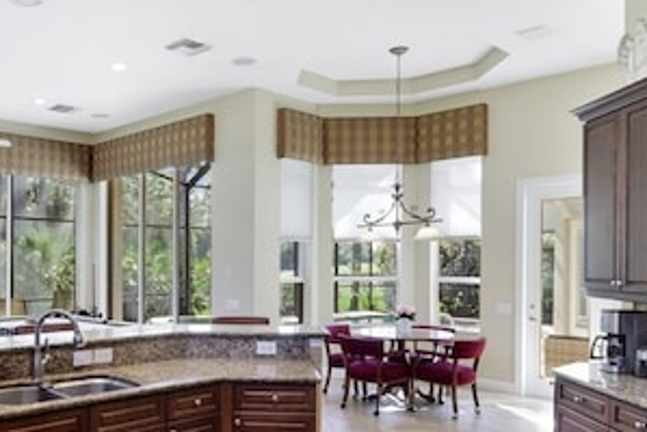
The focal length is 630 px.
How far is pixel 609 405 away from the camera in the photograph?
11.4 feet

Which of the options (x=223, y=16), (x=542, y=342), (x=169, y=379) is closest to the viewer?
(x=169, y=379)

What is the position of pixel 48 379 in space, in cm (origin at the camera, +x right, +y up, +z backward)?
(-151, -90, -316)

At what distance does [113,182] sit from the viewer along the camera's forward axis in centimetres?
901

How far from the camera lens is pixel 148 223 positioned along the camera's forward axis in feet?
28.1

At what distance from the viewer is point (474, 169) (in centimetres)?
802

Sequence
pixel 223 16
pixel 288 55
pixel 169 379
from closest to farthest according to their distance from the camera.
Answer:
1. pixel 169 379
2. pixel 223 16
3. pixel 288 55

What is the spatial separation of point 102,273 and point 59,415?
21.7ft

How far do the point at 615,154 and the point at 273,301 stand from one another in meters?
4.02

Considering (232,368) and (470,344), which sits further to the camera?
(470,344)

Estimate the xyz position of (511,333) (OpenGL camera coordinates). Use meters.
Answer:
(2.01, -1.35, -7.47)

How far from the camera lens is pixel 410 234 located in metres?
8.15

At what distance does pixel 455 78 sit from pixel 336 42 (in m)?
1.87

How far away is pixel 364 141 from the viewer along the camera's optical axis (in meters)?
8.04

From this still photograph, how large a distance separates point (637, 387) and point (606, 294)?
2.24 ft

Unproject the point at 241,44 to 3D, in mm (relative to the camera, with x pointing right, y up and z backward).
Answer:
(-788, 1543, -5797)

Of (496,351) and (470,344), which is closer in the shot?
(470,344)

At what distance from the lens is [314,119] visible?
25.6ft

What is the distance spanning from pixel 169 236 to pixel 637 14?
5799mm

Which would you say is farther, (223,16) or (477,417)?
(477,417)

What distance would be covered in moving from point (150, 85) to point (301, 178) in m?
2.20

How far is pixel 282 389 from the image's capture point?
3527 mm

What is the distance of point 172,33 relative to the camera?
5417mm
